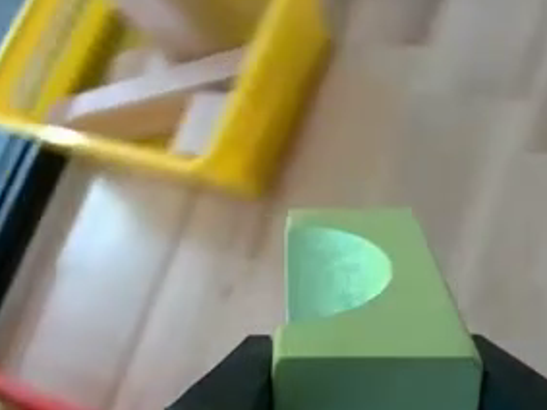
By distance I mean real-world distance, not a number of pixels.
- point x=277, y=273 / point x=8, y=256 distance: 15.6 cm.
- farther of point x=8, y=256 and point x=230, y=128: Point x=8, y=256.
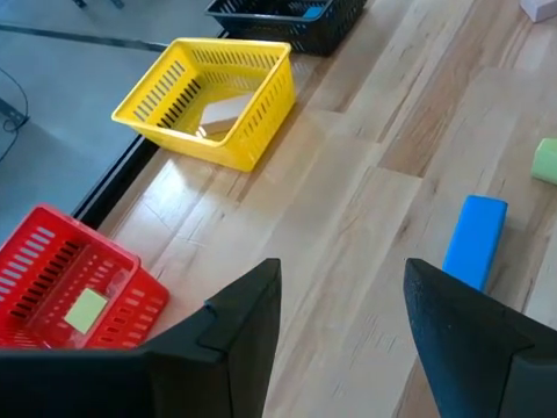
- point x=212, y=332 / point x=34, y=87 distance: 342.0 cm.
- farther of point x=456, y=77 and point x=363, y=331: Point x=456, y=77.
